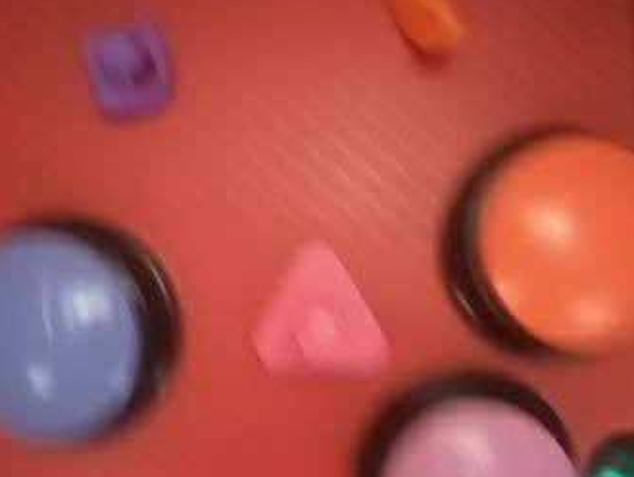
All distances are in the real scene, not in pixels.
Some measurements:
Length of the straight line joining the spot at [171, 14] and the spot at [410, 279]? Answer: 138 mm.
Do you think the spot at [45, 283] or the spot at [219, 22] is closer to the camera? Answer: The spot at [45, 283].
Are the camera and the spot at [171, 14] separated by more than 620 mm? Yes or no? Answer: No.
i need the depth for the spot at [510, 135] Answer: 250 mm.
How far away does the spot at [414, 212] sit from the point where this was shot? Answer: 248 mm.
How far from the camera would you say the spot at [50, 89] is? Answer: 253 mm.
Depth to the spot at [410, 279], please. Answer: 247 mm.
Please give distance of the spot at [50, 89] from the spot at [219, 22]. Answer: 71 mm.
